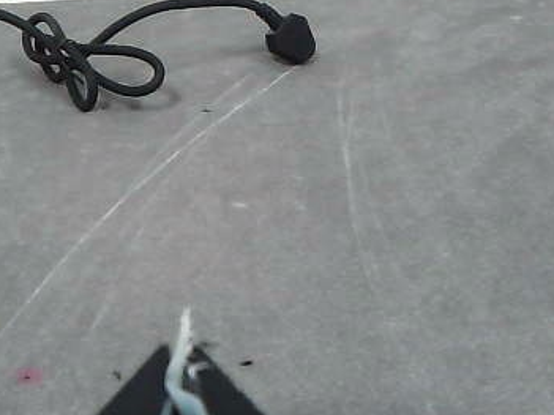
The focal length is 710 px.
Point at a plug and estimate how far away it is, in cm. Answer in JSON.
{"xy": [289, 41], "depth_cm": 53.5}
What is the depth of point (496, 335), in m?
0.292
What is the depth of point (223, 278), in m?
0.331
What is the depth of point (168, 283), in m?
0.331
